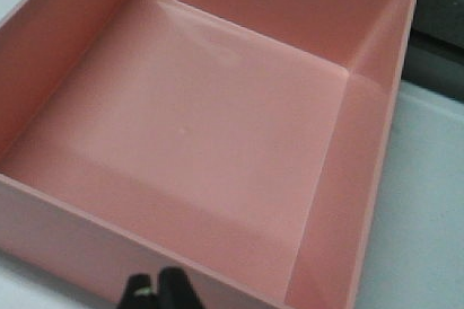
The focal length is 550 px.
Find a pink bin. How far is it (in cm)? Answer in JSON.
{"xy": [181, 102], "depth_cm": 45.6}
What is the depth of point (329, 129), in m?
0.466
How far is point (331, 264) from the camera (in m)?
0.309
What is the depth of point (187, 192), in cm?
40.3
